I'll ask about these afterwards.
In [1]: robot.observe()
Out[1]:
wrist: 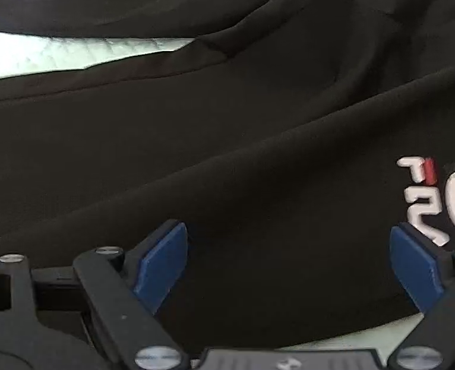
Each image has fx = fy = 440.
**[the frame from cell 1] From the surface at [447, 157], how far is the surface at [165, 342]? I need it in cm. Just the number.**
16.5

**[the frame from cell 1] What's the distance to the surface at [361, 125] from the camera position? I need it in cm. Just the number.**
19.2

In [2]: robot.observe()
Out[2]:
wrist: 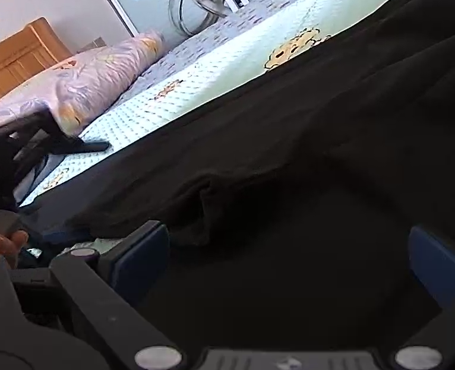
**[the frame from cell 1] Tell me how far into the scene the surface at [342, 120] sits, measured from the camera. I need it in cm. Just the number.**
19.3

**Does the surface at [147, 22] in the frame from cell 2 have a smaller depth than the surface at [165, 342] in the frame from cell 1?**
nope

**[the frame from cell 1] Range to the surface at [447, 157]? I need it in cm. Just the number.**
18.4

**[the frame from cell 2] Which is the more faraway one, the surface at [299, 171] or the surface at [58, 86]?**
surface at [58, 86]

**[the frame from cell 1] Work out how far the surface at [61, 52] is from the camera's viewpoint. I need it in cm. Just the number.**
32.5

